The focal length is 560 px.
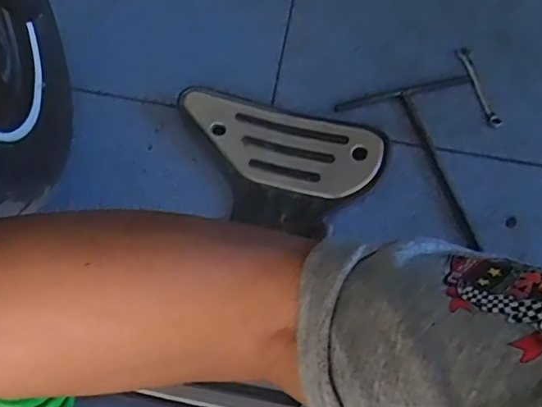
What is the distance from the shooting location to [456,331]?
0.183m

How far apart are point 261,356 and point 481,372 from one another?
0.300 ft

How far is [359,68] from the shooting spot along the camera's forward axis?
37.07 inches

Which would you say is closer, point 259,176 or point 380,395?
point 380,395

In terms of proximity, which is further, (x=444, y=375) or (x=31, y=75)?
(x=31, y=75)

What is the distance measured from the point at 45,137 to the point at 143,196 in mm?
146

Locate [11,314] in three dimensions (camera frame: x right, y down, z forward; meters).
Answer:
(-0.098, 0.042, 0.208)

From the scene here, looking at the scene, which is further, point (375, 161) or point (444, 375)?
point (375, 161)

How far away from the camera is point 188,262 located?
0.223 meters

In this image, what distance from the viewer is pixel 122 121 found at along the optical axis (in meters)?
0.756

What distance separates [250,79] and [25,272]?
638mm

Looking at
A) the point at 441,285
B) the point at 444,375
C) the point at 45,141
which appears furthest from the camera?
the point at 45,141

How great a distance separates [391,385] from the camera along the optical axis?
0.181 meters

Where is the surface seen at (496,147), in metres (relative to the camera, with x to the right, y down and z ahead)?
(0.292, -0.073, 0.750)

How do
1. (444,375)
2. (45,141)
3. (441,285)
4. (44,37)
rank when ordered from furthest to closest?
(44,37) → (45,141) → (441,285) → (444,375)

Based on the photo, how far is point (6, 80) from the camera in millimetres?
641

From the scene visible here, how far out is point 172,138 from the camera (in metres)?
0.740

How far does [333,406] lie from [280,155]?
0.547m

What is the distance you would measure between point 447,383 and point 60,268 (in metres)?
0.143

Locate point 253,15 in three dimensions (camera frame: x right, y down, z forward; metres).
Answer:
(-0.027, -0.295, 0.883)

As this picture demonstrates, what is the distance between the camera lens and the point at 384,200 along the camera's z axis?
724 mm

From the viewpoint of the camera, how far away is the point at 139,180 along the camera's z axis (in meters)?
0.723

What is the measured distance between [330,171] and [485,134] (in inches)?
8.75
